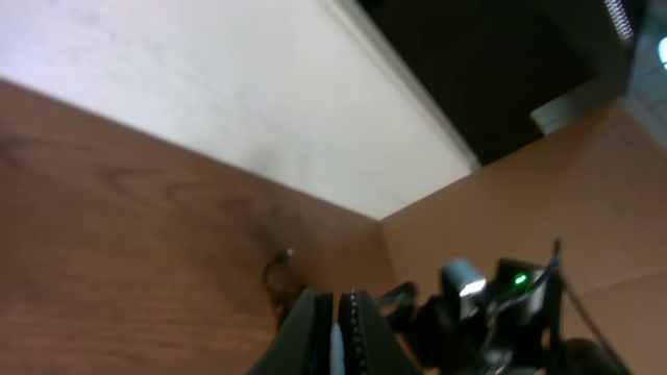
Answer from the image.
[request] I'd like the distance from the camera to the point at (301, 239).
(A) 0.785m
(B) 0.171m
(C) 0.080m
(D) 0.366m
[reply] A
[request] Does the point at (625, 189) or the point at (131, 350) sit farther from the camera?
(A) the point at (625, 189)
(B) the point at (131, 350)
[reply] A
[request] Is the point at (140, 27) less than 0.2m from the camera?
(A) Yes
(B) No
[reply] B
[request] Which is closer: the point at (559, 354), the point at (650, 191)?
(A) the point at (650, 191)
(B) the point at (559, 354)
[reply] B
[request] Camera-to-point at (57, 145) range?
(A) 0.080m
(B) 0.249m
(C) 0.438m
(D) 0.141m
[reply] C
